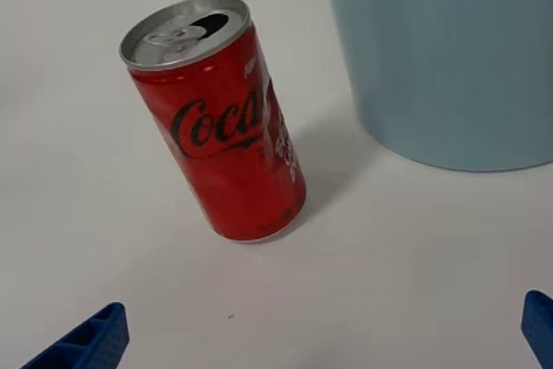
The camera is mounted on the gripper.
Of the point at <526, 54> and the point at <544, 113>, the point at <544, 113> is lower.
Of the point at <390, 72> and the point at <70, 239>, the point at <70, 239> is lower.
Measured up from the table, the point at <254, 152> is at 0.051 meters.
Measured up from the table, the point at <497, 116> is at 0.035 meters.
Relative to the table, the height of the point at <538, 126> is 0.025 meters.
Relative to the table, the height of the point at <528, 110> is 0.036 meters.
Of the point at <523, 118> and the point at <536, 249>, the point at <523, 118> is higher.
